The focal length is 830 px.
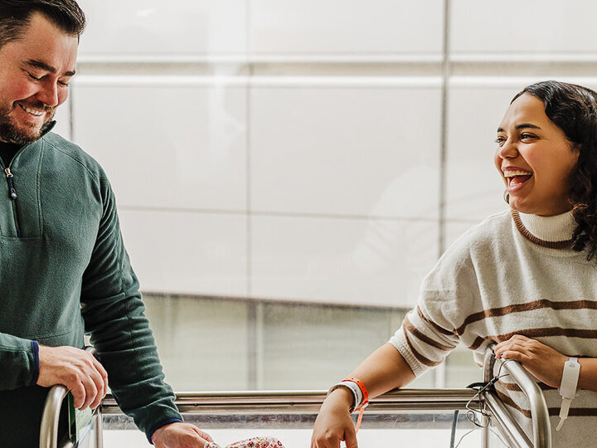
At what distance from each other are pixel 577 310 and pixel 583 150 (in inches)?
11.3

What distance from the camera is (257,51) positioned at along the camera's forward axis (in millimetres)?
2395

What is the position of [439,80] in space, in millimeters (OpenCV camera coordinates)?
(401, -410, 2370)

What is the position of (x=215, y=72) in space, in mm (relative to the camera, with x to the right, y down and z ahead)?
(-236, -434, 2404)

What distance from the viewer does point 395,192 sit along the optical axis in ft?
7.94

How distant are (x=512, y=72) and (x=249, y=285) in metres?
0.98

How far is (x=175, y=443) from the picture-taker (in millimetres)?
1542

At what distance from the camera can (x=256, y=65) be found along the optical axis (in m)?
2.40

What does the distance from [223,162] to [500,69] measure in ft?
2.75

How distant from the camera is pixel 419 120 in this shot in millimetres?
2384

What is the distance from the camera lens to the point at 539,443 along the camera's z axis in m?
1.25

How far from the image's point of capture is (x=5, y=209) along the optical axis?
1.39 m

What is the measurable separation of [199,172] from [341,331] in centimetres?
64

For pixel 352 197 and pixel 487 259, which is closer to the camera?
pixel 487 259

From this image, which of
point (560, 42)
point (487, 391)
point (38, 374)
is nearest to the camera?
point (38, 374)

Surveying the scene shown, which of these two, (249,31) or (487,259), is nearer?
(487,259)

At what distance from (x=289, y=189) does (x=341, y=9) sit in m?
0.53

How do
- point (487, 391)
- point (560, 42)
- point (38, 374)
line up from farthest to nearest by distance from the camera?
point (560, 42)
point (487, 391)
point (38, 374)

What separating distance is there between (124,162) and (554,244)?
1402 mm

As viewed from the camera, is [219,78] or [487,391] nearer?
[487,391]

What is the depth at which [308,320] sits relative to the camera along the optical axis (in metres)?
2.51

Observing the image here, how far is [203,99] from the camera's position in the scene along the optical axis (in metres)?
2.42

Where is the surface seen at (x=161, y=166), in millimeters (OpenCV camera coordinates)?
(-404, -169, 2463)
